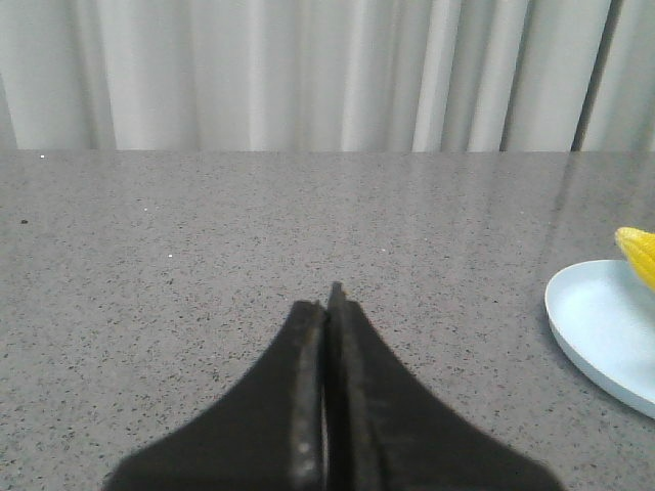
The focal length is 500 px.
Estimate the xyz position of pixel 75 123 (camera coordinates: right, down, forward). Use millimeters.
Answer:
(-336, -132, 672)

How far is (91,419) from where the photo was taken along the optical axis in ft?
0.98

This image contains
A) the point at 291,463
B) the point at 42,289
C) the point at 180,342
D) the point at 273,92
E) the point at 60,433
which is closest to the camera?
the point at 291,463

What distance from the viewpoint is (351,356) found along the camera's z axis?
0.299 feet

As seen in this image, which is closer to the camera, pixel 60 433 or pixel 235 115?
pixel 60 433

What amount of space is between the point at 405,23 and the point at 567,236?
34.2cm

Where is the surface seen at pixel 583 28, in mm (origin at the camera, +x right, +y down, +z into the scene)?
(345, -263, 683)

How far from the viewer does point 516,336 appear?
1.245 feet

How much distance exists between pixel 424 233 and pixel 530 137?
1.171ft

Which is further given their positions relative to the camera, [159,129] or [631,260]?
[159,129]

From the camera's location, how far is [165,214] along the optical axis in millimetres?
529

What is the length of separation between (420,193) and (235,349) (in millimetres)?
327

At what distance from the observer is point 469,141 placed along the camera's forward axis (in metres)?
0.76

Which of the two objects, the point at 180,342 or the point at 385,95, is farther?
the point at 385,95

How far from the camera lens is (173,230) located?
50.0 cm

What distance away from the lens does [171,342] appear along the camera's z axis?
358 mm

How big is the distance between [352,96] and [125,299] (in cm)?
42.0

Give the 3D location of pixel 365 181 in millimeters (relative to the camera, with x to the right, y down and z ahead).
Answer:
(47, -52, 630)

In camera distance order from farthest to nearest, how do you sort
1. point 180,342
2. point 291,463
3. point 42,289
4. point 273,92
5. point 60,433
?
point 273,92 → point 42,289 → point 180,342 → point 60,433 → point 291,463

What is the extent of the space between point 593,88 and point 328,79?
388mm

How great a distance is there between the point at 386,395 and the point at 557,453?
0.871ft

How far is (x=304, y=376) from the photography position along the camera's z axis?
83 millimetres

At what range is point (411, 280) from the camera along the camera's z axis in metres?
0.44
